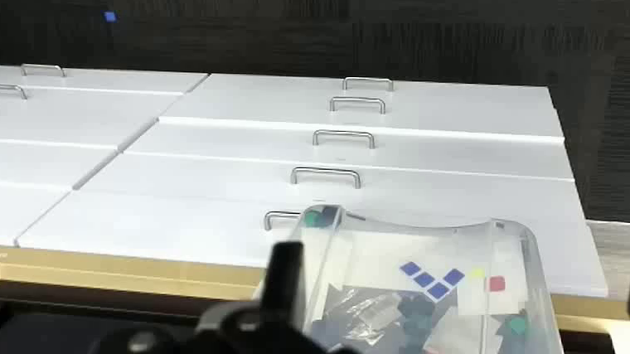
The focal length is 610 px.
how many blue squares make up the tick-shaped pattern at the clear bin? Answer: there are four blue squares.
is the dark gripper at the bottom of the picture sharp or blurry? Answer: blurry and out of focus
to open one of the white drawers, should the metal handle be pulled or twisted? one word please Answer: pulled
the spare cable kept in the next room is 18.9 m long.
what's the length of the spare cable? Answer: 18.9 m
Out of pixel 601,236 and pixel 71,143, which is closer in? Answer: Pixel 71,143 is the nearer one.
Pixel 57,353 further away than pixel 618,22? Answer: Nope
Compare pixel 398,230 with the bin at 538,310: which one is closer to the camera? Answer: The bin at 538,310, by the look of it.
